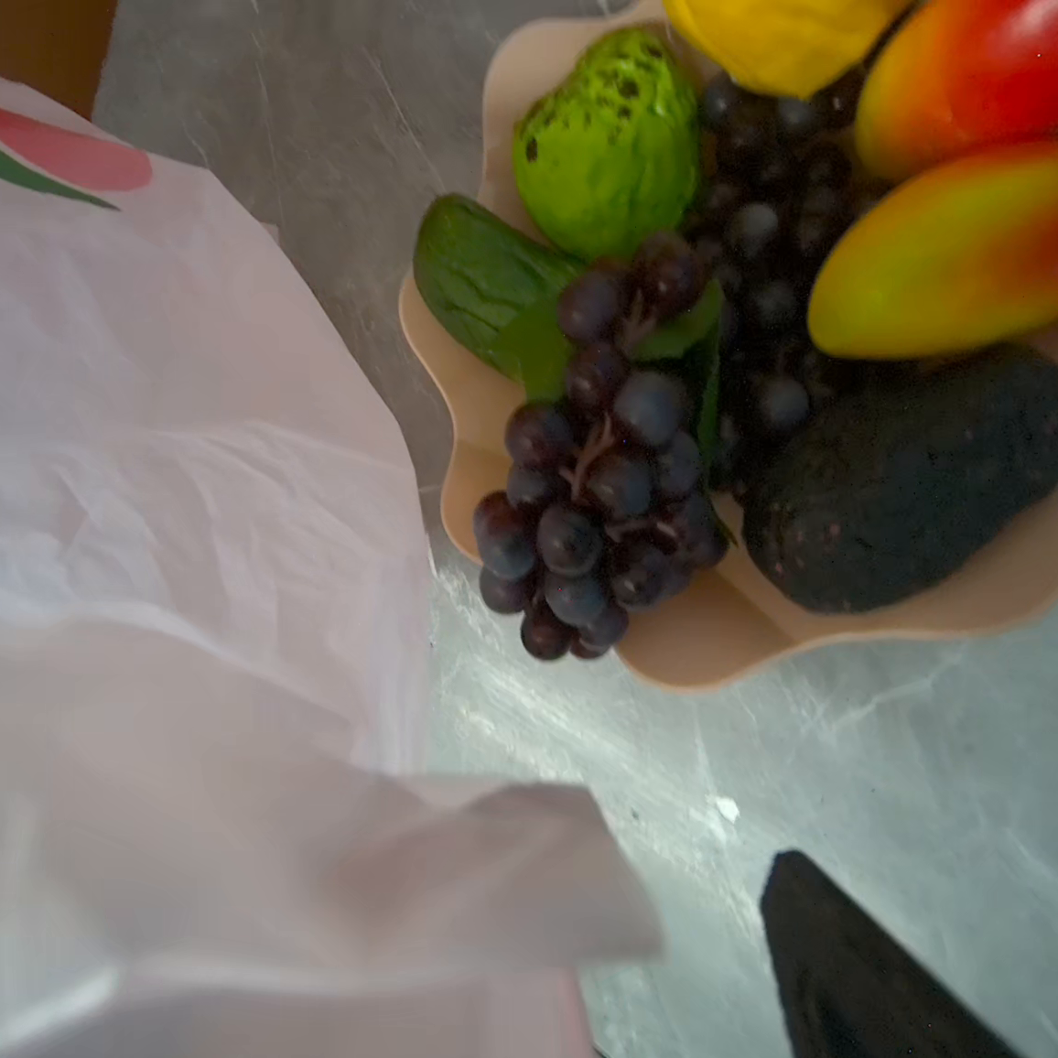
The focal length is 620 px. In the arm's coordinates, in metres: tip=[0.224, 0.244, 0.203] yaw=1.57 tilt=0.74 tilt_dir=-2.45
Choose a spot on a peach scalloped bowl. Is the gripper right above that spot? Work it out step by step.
Peach scalloped bowl: at (709, 655)
Going straight down, the gripper lands at: (713, 690)
Gap right in the picture ≈ 0.010 m
Gap up in the picture ≈ 0.020 m
Picture right, in the arm's axes = (cos(yaw), sin(yaw)) = (cos(1.57), sin(1.57)) = (0.001, 1.000)
Picture up, in the arm's axes = (-sin(yaw), cos(yaw)) = (-1.000, 0.001)
Move = gap right × picture right + gap up × picture up = 0.010 × (0.001, 1.000) + 0.020 × (-1.000, 0.001) = (-0.020, 0.010) m
New position = tip + move = (0.224, 0.244) + (-0.020, 0.010) = (0.204, 0.254) m
Length of the move = √((-0.020)² + 0.010²) = 0.022 m
Lined up (within 0.02 m)? 0.022 ≥ 0.02, so no
